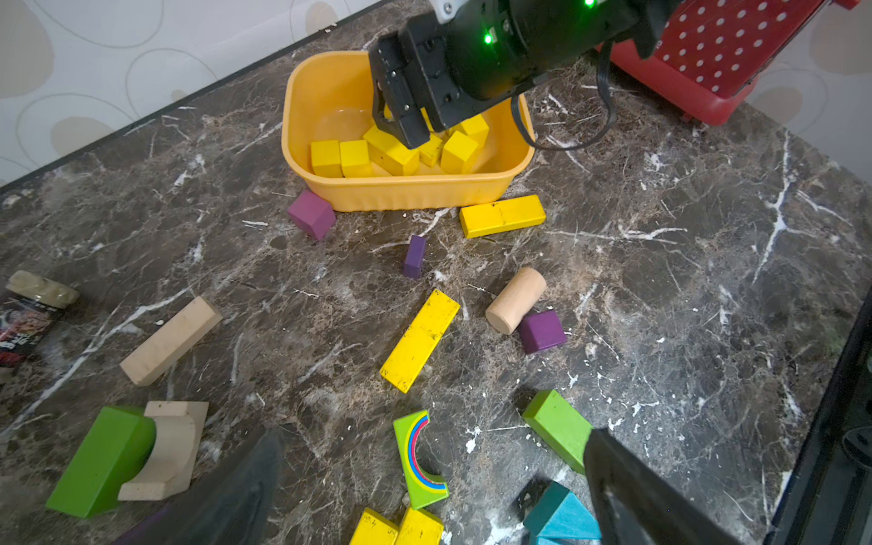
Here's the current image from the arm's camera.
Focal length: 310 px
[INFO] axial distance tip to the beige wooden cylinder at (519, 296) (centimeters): 18.0
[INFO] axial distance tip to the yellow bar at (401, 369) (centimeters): 13.9
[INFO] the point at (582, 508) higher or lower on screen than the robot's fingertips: lower
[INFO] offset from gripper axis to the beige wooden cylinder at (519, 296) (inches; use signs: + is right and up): [3.2, -2.3]
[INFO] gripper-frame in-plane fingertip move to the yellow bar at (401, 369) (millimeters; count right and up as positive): [-27, -105]
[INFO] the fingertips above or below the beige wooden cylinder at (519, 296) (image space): below
